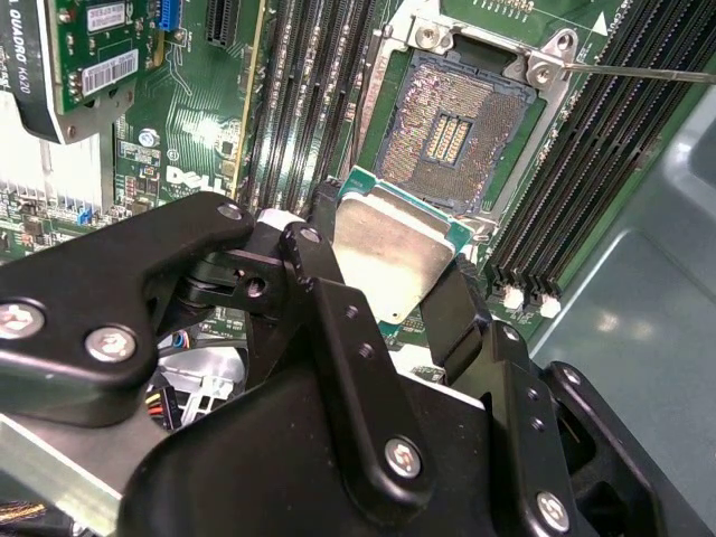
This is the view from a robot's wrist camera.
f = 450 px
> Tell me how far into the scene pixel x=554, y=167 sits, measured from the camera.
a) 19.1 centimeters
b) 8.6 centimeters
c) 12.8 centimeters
a
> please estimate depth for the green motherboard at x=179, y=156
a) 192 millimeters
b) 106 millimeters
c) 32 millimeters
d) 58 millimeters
a
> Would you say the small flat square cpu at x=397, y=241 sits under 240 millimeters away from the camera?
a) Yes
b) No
a
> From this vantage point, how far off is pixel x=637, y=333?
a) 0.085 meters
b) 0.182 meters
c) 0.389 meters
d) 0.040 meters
b
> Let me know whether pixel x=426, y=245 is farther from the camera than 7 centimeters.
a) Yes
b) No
a
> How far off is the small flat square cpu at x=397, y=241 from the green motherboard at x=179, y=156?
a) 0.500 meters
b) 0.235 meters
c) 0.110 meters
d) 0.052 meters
c
